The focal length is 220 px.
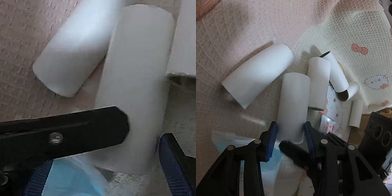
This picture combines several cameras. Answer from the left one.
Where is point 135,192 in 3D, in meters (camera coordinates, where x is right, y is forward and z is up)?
(0.024, 0.132, -0.063)

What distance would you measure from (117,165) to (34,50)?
110 millimetres

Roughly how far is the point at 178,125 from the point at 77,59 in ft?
0.253

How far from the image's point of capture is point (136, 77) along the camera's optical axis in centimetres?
10.5

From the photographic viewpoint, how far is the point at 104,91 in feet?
0.364

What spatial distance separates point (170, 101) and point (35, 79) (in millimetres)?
105

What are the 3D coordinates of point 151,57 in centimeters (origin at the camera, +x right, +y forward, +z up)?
(2.7, 10.6, 2.0)

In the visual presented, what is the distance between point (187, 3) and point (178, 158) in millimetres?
81

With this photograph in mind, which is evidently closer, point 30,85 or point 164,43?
point 164,43

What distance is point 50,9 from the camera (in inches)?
6.03

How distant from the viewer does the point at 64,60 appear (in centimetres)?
13.6

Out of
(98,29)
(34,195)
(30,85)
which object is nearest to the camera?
(34,195)

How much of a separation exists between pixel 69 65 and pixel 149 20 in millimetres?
58

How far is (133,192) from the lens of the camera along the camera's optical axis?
133mm

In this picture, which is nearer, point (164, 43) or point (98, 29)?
point (164, 43)

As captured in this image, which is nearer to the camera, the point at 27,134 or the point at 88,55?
the point at 27,134

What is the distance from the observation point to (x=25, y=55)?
0.161 m

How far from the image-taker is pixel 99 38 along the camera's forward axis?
0.441 ft

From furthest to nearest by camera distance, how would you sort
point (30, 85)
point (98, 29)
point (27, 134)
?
1. point (30, 85)
2. point (98, 29)
3. point (27, 134)

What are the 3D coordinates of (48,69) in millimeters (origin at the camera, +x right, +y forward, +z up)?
(-32, 136, 18)

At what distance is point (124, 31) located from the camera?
0.367 ft

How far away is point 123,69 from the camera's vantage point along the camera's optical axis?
10.8 centimetres

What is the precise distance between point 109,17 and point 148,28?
35mm
